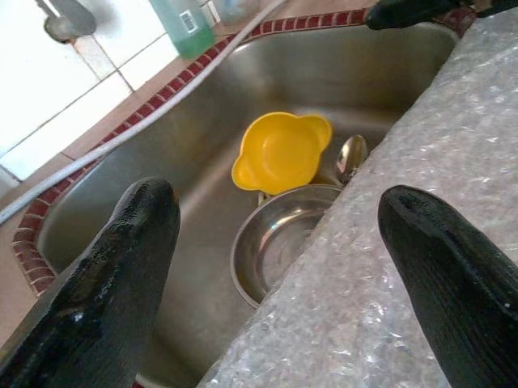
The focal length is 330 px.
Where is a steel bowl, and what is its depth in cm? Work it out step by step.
Pixel: (270, 238)
Opposite edges: (234, 284), (316, 184)
Size in the image = sqrt((316 - 234)^2 + (284 - 184)^2) = 129 px
True size: about 15.2 cm
Distance from the camera = focal length * true size / size in the image = 330 * 15.2 / 129 = 38.9 cm
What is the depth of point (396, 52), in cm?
37.4
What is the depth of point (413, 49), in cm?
35.5
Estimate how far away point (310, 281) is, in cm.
13.7
